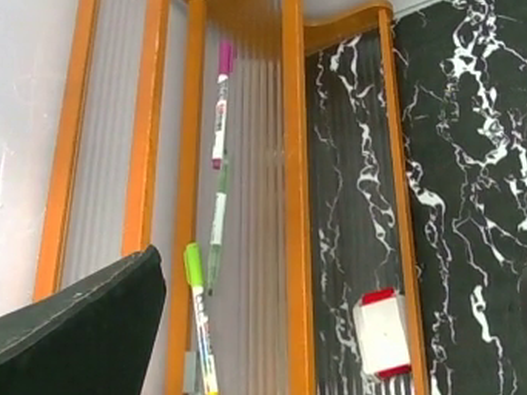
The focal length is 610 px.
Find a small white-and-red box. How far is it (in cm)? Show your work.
Location: (378, 317)
Opposite edges: (375, 292), (389, 376)
Apparent size = sqrt((389 - 375)**2 + (376 - 292)**2) = 85 px
Actual size ~ 8.0 cm
Distance = focal length * actual size / apparent size = 610 * 8.0 / 85 = 57.4 cm
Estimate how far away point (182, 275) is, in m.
0.538
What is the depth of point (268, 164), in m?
0.560
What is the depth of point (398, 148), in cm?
64.0
